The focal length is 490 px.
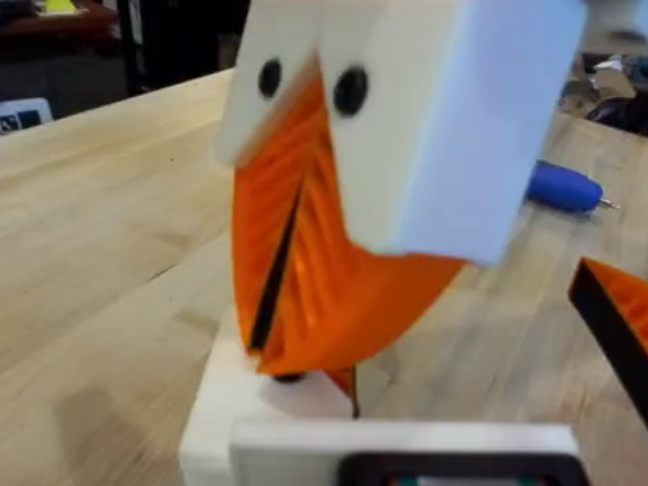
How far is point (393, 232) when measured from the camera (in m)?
0.100

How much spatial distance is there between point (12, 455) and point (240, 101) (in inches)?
9.97

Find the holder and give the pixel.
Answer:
[274,404]

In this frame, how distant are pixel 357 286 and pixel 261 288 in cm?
4.5

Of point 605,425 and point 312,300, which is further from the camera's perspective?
point 605,425

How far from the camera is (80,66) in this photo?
10.000 ft

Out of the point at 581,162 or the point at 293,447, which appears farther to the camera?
the point at 581,162

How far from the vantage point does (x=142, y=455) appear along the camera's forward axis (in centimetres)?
29.1

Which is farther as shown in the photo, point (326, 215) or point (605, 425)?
point (605, 425)

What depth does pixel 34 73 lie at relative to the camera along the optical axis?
2890mm

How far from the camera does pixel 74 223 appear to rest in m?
0.463

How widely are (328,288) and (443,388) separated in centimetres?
25.7

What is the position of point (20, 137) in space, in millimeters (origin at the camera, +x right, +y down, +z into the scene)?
(-348, -122, 585)

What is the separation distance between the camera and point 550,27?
0.307 feet

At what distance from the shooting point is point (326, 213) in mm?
130

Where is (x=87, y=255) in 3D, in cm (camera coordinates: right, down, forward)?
(-20.0, 1.1, 42.8)

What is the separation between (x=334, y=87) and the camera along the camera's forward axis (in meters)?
0.118

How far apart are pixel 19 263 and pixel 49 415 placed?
0.159 meters
